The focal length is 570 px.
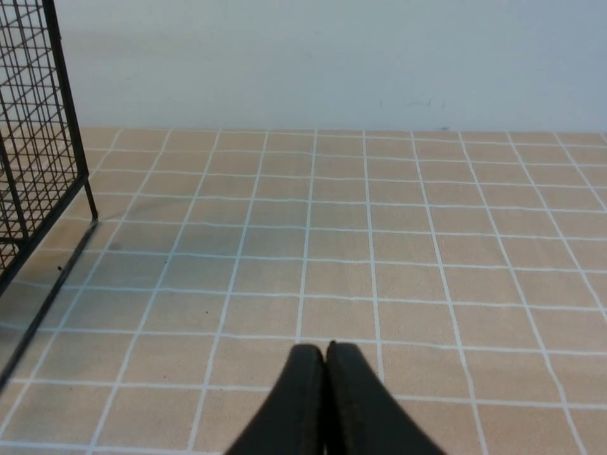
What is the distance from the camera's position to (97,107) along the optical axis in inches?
23.38

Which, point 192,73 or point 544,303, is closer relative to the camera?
point 544,303

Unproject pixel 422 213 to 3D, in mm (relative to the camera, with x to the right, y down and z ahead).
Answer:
(98, -12, 473)

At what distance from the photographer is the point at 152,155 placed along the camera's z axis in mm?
551

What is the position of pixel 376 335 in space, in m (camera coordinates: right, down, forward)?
(0.046, 0.068, 0.358)

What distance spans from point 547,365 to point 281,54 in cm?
37.1

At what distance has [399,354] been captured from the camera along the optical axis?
34.5cm

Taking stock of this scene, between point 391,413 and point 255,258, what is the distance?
1.110ft

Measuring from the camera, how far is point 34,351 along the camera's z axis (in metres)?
0.344

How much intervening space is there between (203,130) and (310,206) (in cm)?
18.2

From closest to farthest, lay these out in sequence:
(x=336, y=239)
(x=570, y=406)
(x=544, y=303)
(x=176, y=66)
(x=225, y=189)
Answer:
(x=570, y=406) → (x=544, y=303) → (x=336, y=239) → (x=225, y=189) → (x=176, y=66)

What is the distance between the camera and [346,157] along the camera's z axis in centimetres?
55.2

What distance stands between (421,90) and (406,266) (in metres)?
0.236

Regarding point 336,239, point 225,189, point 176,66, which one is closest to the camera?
point 336,239

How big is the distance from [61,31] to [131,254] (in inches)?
10.28

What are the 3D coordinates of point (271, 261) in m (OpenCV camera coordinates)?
(-0.023, 0.025, 0.418)

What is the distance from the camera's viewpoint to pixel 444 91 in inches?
22.74

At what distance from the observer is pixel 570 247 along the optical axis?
0.436 meters

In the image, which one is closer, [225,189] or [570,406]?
[570,406]

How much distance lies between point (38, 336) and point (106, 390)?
0.067 metres

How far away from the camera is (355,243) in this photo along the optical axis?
0.438 metres

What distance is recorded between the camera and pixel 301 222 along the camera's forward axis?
0.460m

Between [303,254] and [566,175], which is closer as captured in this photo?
[303,254]
